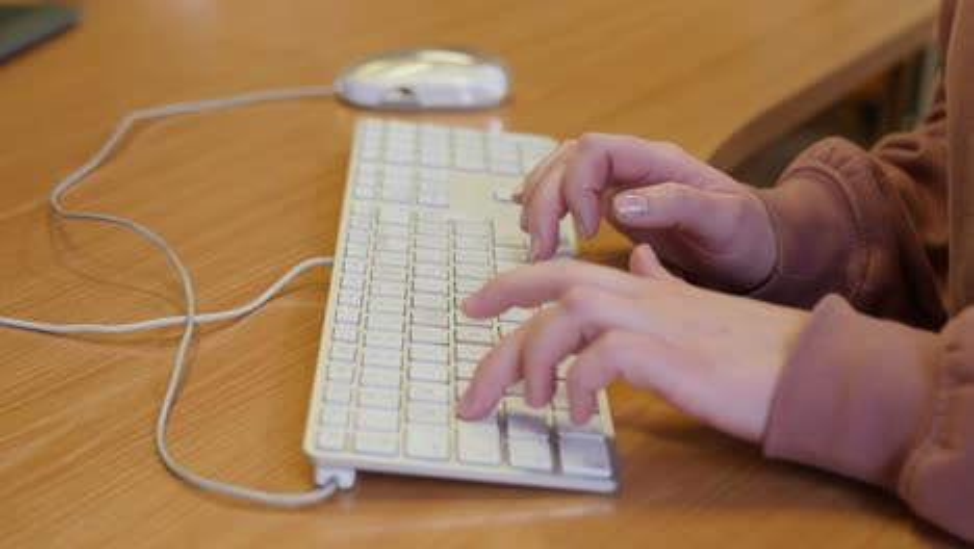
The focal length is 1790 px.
The distance from the camera to the white keyboard is 94.3 cm.
Between the white keyboard @ (421, 323) and the white computer mouse @ (425, 80), the distance is 33.6 cm.
The white computer mouse appears at a camera distance of 123.8 cm.
From the look of it, the spot at pixel (94, 28) is 133.8 cm from the camera.
From where the picture was taken, the spot at pixel (525, 410) is about 88.5 cm away.
Seen from the camera, the spot at pixel (879, 252) lies at a depth of 106.7 cm.
From the look of it, the spot at pixel (935, 165) is 113.5 cm from the camera.
The actual distance between the spot at pixel (935, 165) and the spot at pixel (879, 252) is close to 10.2 cm.
